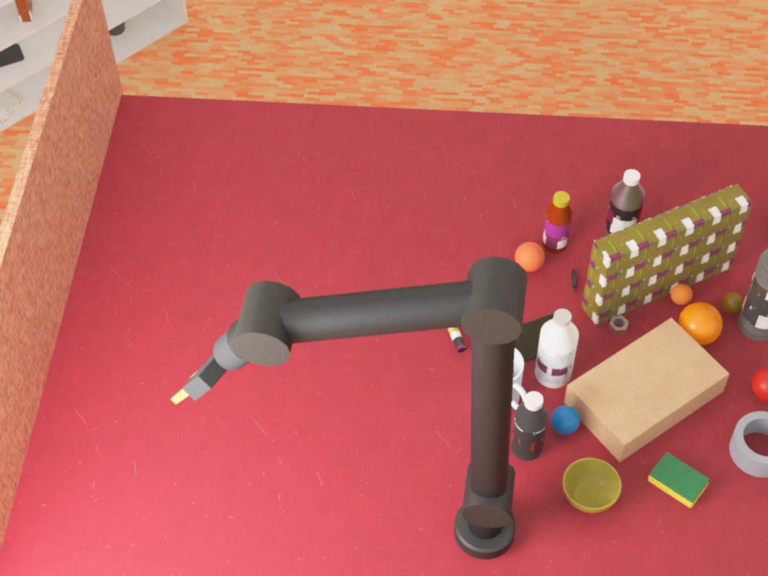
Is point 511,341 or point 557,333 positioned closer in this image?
point 511,341

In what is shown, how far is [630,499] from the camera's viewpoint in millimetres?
2312

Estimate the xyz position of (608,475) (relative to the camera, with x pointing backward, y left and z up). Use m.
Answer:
(-2.312, -0.385, -0.320)

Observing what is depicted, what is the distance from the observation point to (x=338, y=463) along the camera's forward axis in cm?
235.9

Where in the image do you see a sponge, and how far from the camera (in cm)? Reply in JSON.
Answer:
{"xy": [678, 479], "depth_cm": 230.6}

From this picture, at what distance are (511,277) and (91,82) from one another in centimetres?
125.6

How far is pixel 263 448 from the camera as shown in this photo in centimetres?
237.7

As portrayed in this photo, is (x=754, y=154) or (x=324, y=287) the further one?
(x=754, y=154)

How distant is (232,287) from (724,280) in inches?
37.07

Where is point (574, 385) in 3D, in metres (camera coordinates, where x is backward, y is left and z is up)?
(-2.377, -0.336, -0.172)

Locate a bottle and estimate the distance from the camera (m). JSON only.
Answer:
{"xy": [529, 427], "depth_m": 2.268}

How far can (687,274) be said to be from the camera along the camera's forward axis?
253.8cm

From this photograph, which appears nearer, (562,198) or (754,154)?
(562,198)

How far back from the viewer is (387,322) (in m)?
1.741

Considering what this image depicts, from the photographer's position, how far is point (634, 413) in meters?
2.342

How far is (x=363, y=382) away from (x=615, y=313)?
1.612 ft

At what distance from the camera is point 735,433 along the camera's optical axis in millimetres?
2331

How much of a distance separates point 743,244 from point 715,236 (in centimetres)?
18.6

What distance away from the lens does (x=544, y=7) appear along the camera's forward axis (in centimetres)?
412.3
